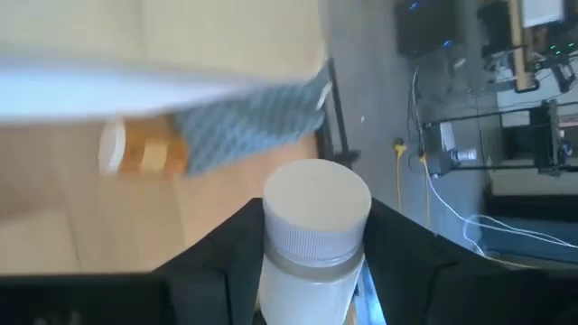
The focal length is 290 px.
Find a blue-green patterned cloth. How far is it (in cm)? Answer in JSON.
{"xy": [233, 127], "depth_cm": 32.5}
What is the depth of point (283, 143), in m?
0.37
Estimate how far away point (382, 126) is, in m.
2.52
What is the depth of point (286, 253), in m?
0.09
